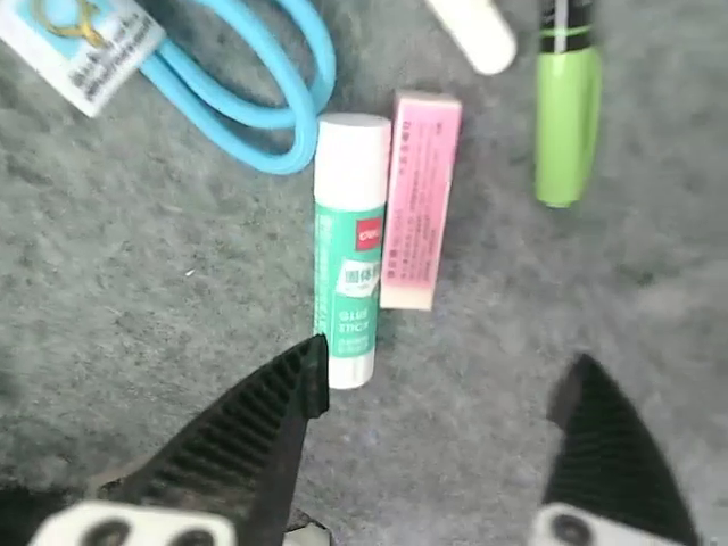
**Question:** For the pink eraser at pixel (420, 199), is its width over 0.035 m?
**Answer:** No

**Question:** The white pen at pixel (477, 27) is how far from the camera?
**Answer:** 0.13 m

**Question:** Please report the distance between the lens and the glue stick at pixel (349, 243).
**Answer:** 0.14 m

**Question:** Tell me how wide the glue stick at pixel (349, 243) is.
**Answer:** 0.02 m

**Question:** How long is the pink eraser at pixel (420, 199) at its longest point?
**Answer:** 0.06 m

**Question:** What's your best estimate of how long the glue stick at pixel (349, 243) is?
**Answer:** 0.08 m

